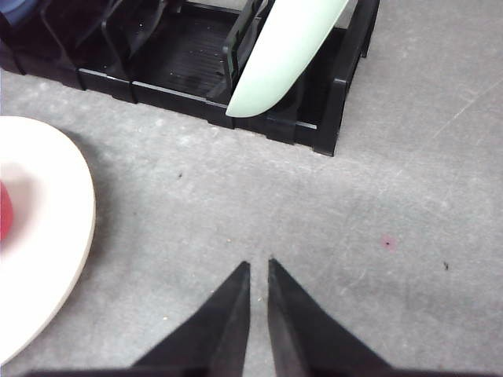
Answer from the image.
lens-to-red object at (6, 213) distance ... 23.7 centimeters
